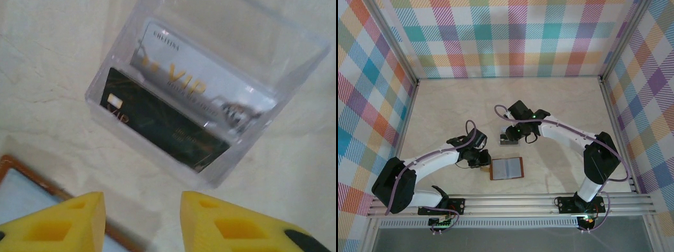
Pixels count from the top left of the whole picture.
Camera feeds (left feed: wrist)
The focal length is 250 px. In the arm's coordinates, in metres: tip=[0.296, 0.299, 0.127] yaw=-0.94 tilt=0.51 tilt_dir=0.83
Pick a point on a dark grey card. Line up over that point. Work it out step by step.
Dark grey card: pixel (161, 127)
Where the gripper would land: (157, 159)
Offset right in the picture ≈ 0.005 m
Offset up in the picture ≈ 0.027 m
Picture right, in the arm's axes = (cos(yaw), sin(yaw)) = (cos(-0.94), sin(-0.94)) = (0.590, -0.808)
Picture up, in the arm's axes = (-sin(yaw), cos(yaw)) = (0.808, 0.590)
Move = offset right · picture right + offset up · picture up = 0.005 · (0.590, -0.808) + 0.027 · (0.808, 0.590) = (0.025, 0.012) m
New position = tip + move = (0.296, 0.299) + (0.025, 0.012) = (0.321, 0.311) m
Length of the move = √(0.025² + 0.012²) = 0.028 m
Lined up already (within 0.02 m)? 0.028 ≥ 0.02, so no
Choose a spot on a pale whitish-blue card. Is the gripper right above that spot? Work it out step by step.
Pale whitish-blue card: pixel (193, 80)
Where the gripper would land: (157, 159)
Offset right in the picture ≈ 0.025 m
Offset up in the picture ≈ 0.057 m
Picture right, in the arm's axes = (cos(yaw), sin(yaw)) = (cos(-0.94), sin(-0.94)) = (0.590, -0.808)
Picture up, in the arm's axes = (-sin(yaw), cos(yaw)) = (0.808, 0.590)
Move = offset right · picture right + offset up · picture up = 0.025 · (0.590, -0.808) + 0.057 · (0.808, 0.590) = (0.061, 0.013) m
New position = tip + move = (0.296, 0.299) + (0.061, 0.013) = (0.357, 0.312) m
Length of the move = √(0.061² + 0.013²) = 0.062 m
Lined up (within 0.02 m)? 0.062 ≥ 0.02, so no
